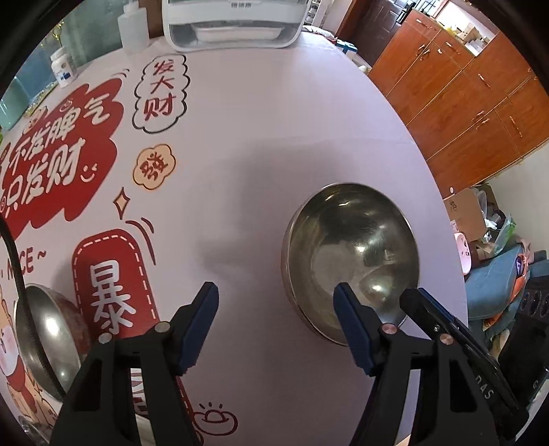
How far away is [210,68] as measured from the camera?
248 millimetres

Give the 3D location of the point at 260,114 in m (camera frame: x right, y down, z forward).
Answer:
(-0.016, -0.148, 0.235)

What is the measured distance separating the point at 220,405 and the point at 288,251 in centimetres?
16.0

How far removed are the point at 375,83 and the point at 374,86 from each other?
1706 mm

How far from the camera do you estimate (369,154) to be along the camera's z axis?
25.5 cm

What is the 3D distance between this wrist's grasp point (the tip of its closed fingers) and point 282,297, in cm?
5.8

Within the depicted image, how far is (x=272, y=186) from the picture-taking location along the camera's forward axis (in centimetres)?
21.0

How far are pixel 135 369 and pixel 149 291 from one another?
0.082 metres

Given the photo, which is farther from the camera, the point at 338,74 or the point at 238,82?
the point at 338,74

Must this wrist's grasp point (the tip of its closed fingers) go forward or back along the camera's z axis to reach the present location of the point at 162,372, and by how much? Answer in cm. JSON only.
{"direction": "back", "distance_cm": 7.8}

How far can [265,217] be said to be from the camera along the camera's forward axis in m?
0.200

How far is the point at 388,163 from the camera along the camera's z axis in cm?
26.0

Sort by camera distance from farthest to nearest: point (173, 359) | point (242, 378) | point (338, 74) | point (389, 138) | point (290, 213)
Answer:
point (338, 74) → point (389, 138) → point (290, 213) → point (242, 378) → point (173, 359)

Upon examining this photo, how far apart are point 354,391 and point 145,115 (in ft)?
1.352

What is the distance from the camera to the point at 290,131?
0.773 feet

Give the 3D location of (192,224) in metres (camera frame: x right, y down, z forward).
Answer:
(-0.074, -0.008, 0.183)

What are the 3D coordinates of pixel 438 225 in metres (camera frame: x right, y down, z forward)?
(0.258, -0.012, 0.254)

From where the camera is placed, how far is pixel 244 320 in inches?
6.71

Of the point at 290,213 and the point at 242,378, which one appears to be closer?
the point at 242,378

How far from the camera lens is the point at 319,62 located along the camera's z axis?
309mm

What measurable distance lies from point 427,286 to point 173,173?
337 mm

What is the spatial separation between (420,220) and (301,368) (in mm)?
247

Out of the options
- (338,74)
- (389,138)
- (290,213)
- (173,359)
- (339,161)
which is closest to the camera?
(173,359)

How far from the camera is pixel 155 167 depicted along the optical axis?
0.190 meters

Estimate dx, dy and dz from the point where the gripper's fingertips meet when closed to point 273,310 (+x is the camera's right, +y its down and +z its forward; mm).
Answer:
(0, 34, 47)

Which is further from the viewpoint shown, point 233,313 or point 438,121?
point 438,121

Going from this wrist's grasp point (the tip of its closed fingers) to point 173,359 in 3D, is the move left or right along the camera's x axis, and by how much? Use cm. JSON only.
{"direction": "left", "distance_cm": 3.7}
